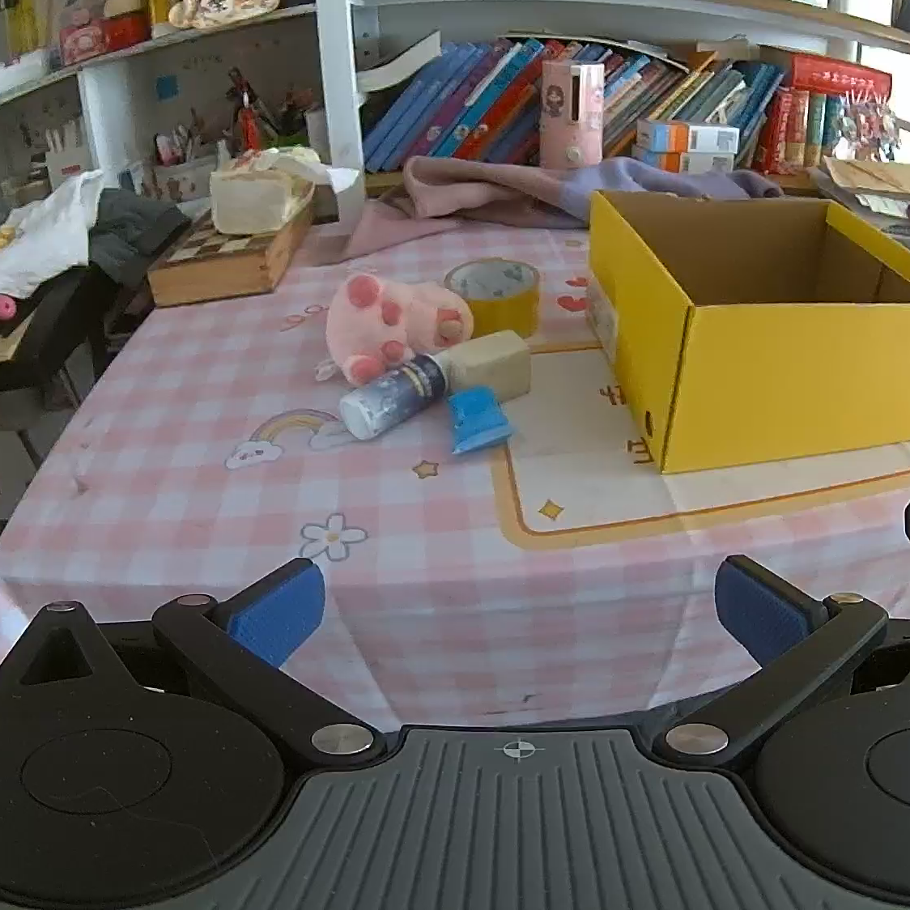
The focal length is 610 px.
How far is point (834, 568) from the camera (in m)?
0.341
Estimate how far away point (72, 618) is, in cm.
7.4
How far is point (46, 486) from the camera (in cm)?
34.9
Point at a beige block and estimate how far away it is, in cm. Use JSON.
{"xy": [499, 363], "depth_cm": 40.9}
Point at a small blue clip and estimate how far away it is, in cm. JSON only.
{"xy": [478, 419], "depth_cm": 38.2}
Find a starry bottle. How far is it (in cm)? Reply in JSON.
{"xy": [399, 395], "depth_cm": 39.5}
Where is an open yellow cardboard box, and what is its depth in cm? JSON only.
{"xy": [802, 360], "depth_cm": 32.8}
